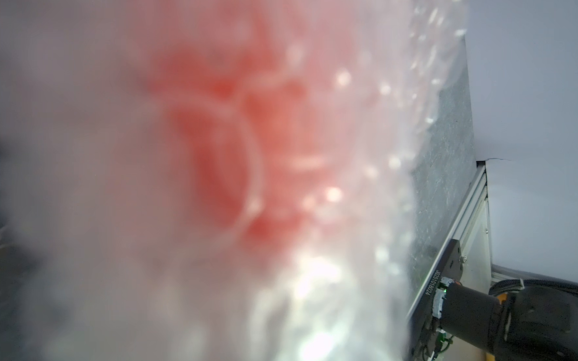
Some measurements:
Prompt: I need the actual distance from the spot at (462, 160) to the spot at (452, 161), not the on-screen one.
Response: My estimate is 0.05 meters.

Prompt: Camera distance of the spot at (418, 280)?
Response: 0.28 meters.

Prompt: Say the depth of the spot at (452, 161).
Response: Around 0.35 meters.

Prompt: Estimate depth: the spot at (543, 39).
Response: Roughly 0.33 meters from the viewpoint.

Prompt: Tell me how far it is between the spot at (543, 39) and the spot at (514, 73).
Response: I get 0.05 meters.

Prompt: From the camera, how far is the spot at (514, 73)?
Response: Around 0.36 meters.

